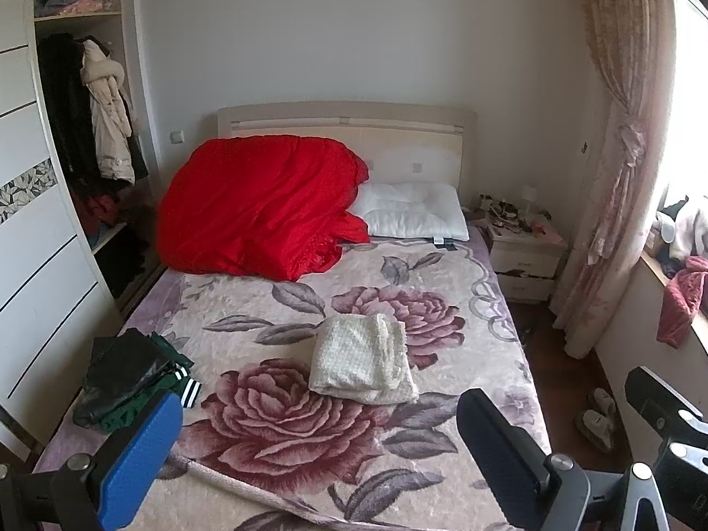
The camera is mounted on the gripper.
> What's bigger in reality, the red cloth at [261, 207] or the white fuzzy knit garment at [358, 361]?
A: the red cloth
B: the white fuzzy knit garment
A
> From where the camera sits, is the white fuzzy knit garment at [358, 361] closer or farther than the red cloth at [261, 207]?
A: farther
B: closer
B
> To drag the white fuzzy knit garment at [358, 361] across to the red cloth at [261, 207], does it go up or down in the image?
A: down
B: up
B
